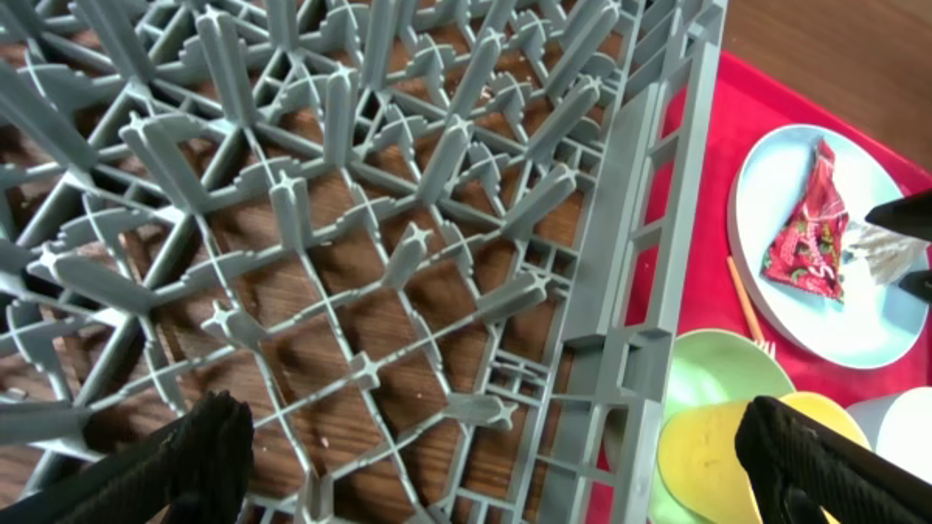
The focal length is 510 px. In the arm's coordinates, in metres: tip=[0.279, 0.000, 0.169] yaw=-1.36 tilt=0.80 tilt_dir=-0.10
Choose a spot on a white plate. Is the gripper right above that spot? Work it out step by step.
White plate: at (861, 335)
Spot straight below the gripper: (388, 408)
Gap right in the image ≈ 0.334 m
Gap up in the image ≈ 0.050 m
Image right, in the arm's axes = (cos(yaw), sin(yaw)) = (cos(-1.36), sin(-1.36)) = (0.209, -0.978)
Image up, in the arm's axes = (-sin(yaw), cos(yaw)) = (0.978, 0.209)
Move = gap right · image right + gap up · image up = 0.334 · (0.209, -0.978) + 0.050 · (0.978, 0.209) = (0.119, -0.316) m
Target = tip + move = (0.279, 0.000) + (0.119, -0.316) = (0.398, -0.316) m
Distance to move = √(0.119² + (-0.316)²) = 0.338 m
Lined up (within 0.02 m)? 0.338 ≥ 0.02, so no
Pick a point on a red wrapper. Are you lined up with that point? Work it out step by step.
Red wrapper: at (805, 249)
Spot straight below the gripper: (388, 408)
Gap right in the image ≈ 0.283 m
Gap up in the image ≈ 0.108 m
Image right, in the arm's axes = (cos(yaw), sin(yaw)) = (cos(-1.36), sin(-1.36)) = (0.209, -0.978)
Image up, in the arm's axes = (-sin(yaw), cos(yaw)) = (0.978, 0.209)
Move = gap right · image right + gap up · image up = 0.283 · (0.209, -0.978) + 0.108 · (0.978, 0.209) = (0.165, -0.254) m
Target = tip + move = (0.279, 0.000) + (0.165, -0.254) = (0.444, -0.254) m
Distance to move = √(0.165² + (-0.254)²) = 0.303 m
Lined up (within 0.02 m)? 0.303 ≥ 0.02, so no
